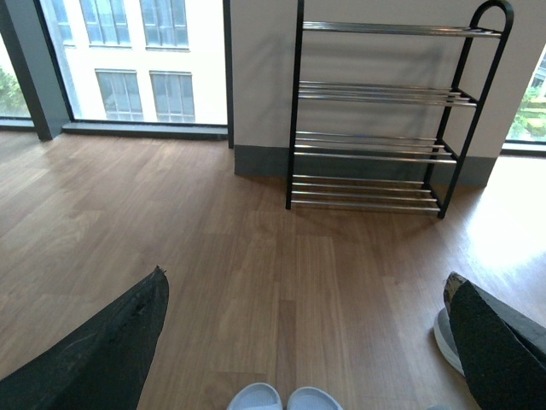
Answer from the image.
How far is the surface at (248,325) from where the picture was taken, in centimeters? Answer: I'd estimate 68.2cm.
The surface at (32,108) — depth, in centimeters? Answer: Maybe 150.2cm.
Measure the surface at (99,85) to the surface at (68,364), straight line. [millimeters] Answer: Looks like 1907mm.
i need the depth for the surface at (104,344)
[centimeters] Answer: Depth: 7.0cm.
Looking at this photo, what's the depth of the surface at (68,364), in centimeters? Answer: The depth is 6.4cm.
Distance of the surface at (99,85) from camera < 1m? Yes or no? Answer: no
